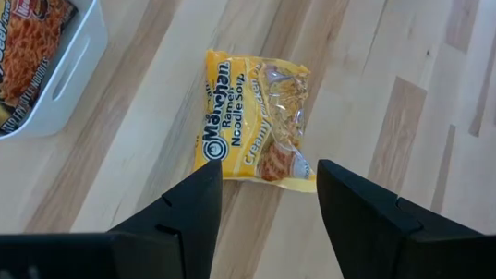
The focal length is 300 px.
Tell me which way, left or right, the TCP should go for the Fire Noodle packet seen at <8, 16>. Left
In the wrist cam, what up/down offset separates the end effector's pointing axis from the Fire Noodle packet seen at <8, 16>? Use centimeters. Up 5.4 centimetres
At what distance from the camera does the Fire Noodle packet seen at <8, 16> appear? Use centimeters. 21.0 centimetres
